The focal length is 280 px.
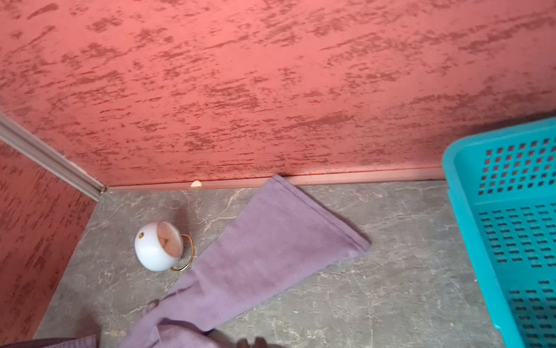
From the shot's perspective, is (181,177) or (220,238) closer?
(220,238)

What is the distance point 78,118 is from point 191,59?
31.6cm

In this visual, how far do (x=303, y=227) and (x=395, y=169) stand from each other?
0.588ft

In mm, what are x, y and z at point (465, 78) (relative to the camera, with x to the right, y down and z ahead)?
(212, -100, 360)

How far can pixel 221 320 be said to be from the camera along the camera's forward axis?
0.445 metres

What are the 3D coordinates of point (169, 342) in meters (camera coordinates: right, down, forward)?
(-0.185, 0.270, 0.445)

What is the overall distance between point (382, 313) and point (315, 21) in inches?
13.86

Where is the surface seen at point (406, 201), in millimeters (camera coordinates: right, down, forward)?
(197, 42, 466)

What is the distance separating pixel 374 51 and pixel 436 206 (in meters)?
0.239

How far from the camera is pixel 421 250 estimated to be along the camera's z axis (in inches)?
16.53

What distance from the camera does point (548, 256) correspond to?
37.1 centimetres

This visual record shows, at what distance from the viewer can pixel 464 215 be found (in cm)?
32.7

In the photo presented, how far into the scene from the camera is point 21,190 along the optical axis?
1.961 ft

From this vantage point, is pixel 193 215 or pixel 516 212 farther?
pixel 193 215

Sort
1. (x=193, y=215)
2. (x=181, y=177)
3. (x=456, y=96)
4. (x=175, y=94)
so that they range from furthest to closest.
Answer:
1. (x=181, y=177)
2. (x=193, y=215)
3. (x=175, y=94)
4. (x=456, y=96)

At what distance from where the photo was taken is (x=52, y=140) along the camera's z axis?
1.996 feet

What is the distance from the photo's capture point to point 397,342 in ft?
1.206

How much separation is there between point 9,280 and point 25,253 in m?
0.063

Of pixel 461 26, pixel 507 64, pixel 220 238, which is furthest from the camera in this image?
pixel 220 238

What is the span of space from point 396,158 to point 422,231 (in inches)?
4.62

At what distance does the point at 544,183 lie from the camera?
0.402 meters

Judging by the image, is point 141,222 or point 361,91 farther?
point 141,222

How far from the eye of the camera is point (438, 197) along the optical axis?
45.4 cm
